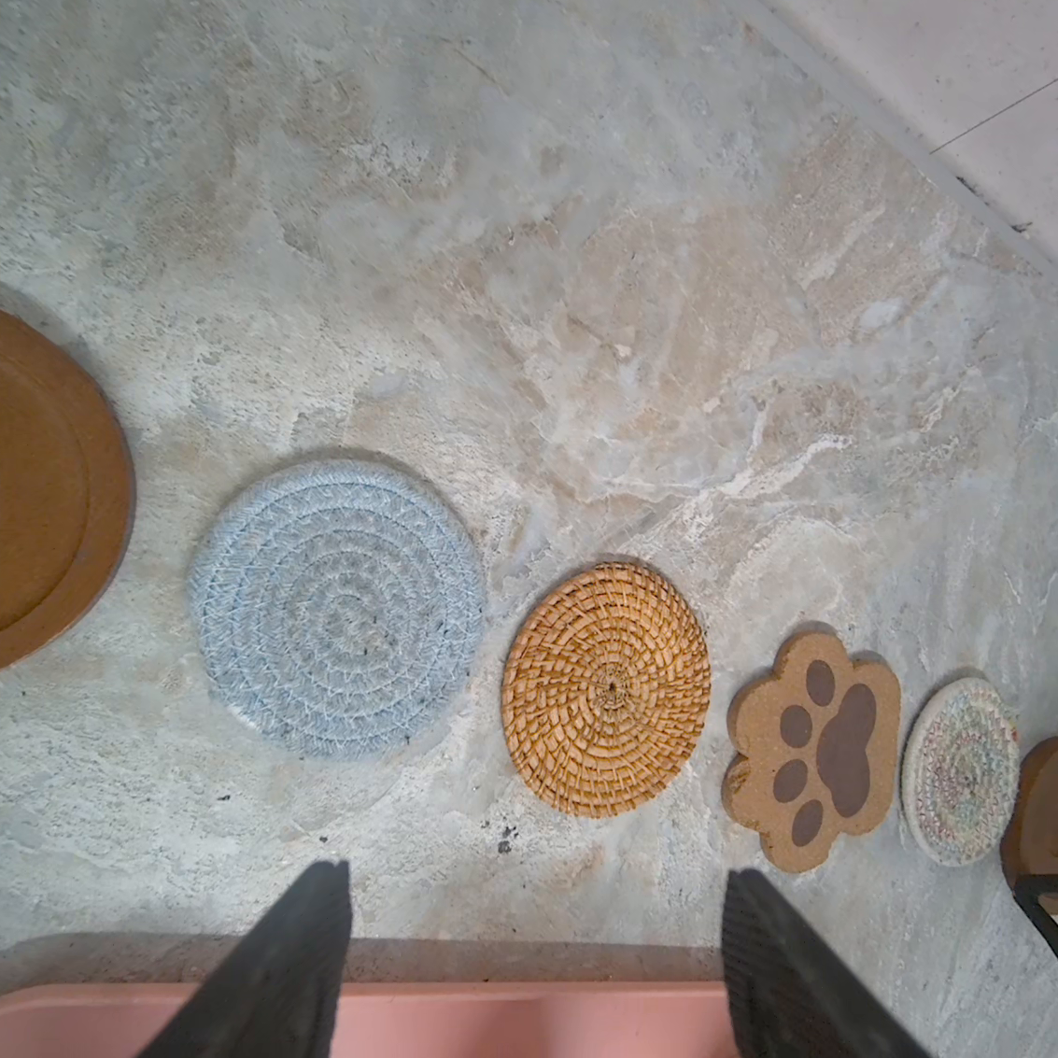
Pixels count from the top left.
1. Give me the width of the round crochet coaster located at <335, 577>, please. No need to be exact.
10 cm
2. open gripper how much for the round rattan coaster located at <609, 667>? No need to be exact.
10 cm
